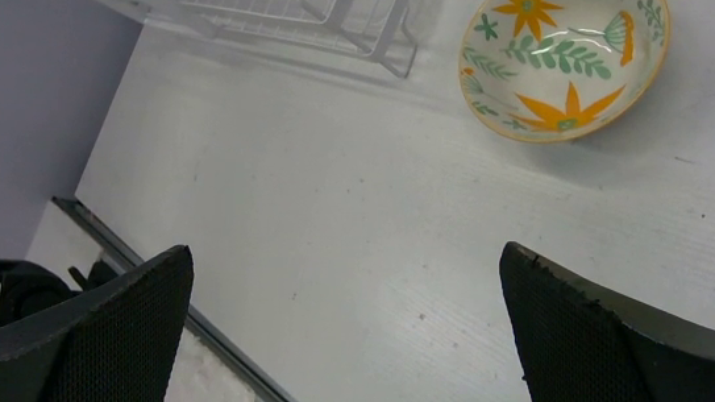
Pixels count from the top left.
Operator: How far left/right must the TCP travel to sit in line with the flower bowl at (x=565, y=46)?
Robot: right 5.7 in
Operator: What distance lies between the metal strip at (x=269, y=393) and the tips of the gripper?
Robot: about 13.2 in
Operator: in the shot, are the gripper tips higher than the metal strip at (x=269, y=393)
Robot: yes
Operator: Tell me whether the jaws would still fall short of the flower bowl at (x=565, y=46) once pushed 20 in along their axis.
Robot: no
